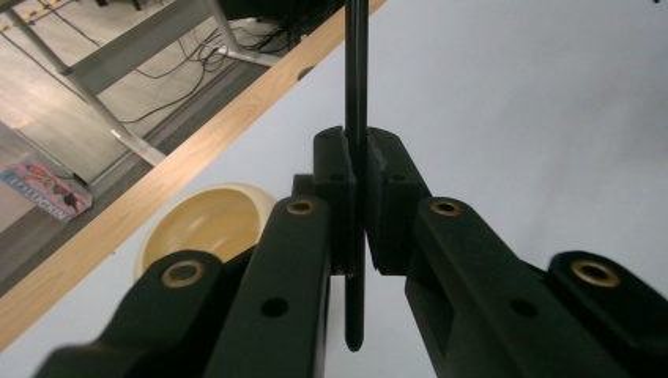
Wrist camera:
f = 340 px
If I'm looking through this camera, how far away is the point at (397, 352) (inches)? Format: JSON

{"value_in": 9.2}

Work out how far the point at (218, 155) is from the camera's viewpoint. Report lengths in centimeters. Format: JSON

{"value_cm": 45.4}

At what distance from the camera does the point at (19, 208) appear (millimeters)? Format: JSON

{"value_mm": 1424}

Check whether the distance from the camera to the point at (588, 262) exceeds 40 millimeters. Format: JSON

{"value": true}

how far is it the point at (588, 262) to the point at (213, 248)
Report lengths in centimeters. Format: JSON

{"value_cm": 22.9}

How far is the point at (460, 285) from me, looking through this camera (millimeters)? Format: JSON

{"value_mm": 61}

